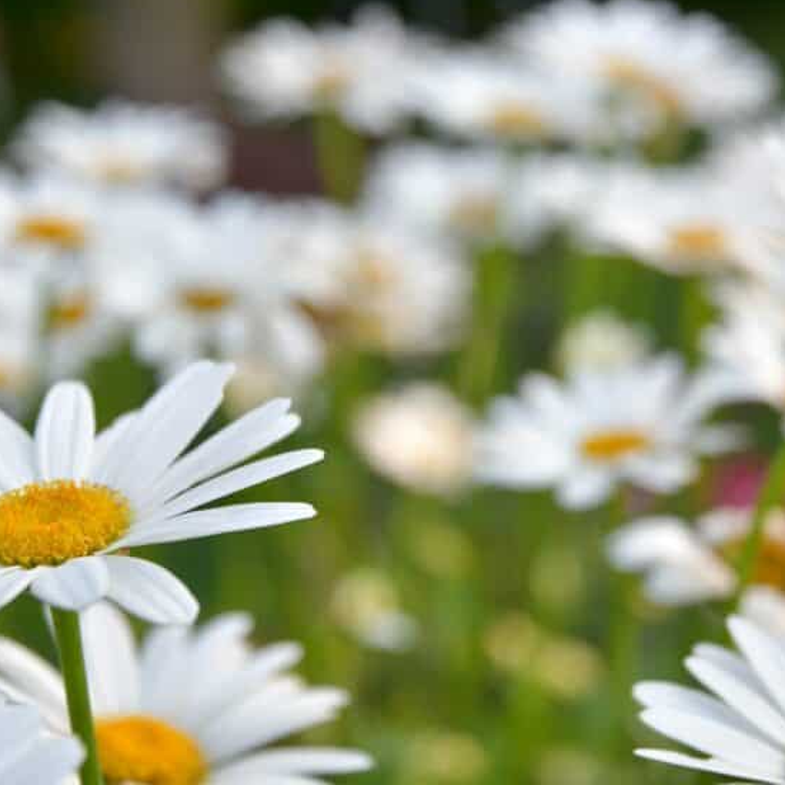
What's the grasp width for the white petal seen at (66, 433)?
0.8 cm
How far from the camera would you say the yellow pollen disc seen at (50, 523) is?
32.9 cm
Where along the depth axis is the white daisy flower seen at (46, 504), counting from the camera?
33.2 cm
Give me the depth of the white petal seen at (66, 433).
35.2 cm
